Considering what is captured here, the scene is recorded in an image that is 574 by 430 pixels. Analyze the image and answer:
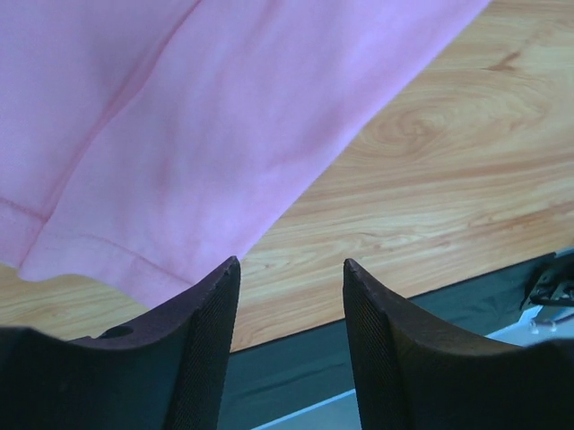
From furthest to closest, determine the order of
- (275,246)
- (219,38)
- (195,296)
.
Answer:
(275,246)
(219,38)
(195,296)

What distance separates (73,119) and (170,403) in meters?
0.125

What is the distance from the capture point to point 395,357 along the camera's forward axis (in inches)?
2.88

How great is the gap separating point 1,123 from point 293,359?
0.840ft

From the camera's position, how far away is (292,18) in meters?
0.152

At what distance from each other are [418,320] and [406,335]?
1.5 cm

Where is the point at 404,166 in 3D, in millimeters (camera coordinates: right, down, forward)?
(72, -33, 227)

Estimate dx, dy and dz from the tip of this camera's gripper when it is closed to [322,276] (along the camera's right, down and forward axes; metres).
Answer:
(0.023, 0.023, 0.108)

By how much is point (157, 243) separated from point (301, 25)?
0.130m

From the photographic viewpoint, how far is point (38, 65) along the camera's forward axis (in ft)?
0.418

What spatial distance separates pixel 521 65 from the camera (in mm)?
218

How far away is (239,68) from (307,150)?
5.8 cm

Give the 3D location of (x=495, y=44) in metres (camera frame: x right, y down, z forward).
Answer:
(0.118, -0.101, 0.201)

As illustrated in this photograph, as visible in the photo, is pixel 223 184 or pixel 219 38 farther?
pixel 223 184

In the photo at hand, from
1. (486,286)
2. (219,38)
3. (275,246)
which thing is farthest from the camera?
(486,286)

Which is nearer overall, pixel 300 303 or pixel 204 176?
pixel 204 176

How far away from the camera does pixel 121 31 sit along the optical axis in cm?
13.1

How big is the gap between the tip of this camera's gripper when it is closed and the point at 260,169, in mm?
62

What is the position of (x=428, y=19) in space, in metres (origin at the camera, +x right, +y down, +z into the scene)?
(0.069, -0.101, 0.177)

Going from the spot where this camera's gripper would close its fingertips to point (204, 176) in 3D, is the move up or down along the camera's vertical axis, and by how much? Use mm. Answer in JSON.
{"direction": "up", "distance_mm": 41}

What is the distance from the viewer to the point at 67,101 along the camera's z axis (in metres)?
0.137

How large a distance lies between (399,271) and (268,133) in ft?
0.580

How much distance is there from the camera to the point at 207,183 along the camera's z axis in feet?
0.591

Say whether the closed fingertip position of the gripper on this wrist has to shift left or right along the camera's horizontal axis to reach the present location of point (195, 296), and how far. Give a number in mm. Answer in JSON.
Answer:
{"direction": "left", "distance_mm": 26}

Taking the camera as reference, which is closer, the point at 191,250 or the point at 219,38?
the point at 219,38

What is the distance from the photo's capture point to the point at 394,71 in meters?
0.186

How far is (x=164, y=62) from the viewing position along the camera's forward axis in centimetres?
14.2
